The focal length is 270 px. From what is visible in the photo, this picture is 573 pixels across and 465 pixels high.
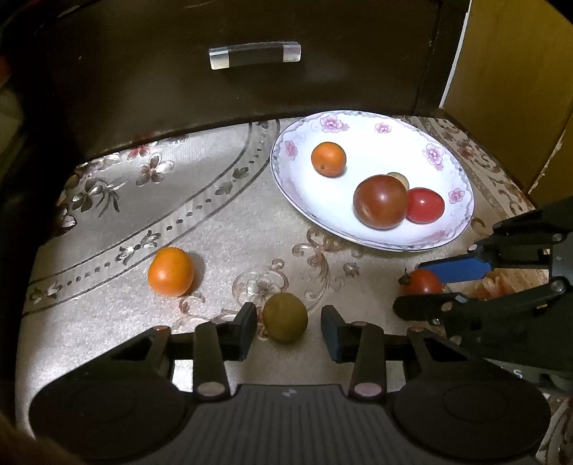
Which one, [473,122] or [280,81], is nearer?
[280,81]

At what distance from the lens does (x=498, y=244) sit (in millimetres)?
124

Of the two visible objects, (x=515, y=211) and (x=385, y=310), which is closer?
(x=385, y=310)

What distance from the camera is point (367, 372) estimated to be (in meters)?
0.066

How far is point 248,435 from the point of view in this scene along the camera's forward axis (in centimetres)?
4.4

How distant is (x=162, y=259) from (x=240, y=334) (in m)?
0.082

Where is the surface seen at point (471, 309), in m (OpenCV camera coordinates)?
(0.087, 0.029, 0.102)

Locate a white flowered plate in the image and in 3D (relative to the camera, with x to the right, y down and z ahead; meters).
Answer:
(287, 168), at (-0.001, -0.066, 0.215)

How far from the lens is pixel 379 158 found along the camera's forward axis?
251mm

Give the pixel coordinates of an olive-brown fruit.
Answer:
[285, 317]

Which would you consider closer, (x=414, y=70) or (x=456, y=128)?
(x=414, y=70)

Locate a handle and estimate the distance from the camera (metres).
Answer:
(255, 53), 0.203 metres

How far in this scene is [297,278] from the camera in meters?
0.183

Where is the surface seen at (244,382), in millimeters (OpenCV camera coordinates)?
(-26, 78, 140)

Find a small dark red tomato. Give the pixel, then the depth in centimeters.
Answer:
(422, 283), 15.6 centimeters

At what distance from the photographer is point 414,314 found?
0.488 ft

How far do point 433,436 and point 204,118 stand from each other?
1.047 feet

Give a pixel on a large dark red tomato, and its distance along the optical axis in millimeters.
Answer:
[380,202], 174 millimeters

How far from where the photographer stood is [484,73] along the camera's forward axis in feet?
1.686

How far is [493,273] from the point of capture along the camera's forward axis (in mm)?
182

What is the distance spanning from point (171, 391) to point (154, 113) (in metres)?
0.286

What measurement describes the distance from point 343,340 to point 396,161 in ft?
0.699

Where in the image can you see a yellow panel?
[520,71]
